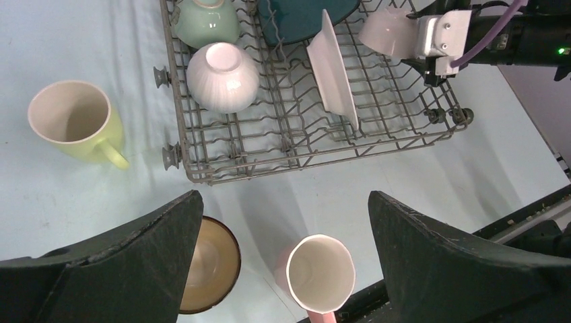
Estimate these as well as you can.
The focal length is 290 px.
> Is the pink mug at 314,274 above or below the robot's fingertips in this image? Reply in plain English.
The pink mug at 314,274 appears below the robot's fingertips in the image.
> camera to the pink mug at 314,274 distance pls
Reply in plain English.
Its depth is about 16.0 in.
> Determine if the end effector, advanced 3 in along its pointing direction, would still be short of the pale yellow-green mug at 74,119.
Yes.
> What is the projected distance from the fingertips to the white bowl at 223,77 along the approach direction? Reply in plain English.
The white bowl at 223,77 is 11.1 in ahead.
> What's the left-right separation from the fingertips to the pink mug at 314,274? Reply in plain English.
Best guess: 1.6 in to the right.
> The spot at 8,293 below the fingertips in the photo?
Yes.
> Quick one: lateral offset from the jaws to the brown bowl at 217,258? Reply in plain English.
It comes to 3.7 in to the left.
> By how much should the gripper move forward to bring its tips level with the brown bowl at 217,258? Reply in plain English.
Approx. 2.6 in.
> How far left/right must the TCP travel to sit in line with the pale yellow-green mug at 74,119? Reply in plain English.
Should be 10.8 in to the left.
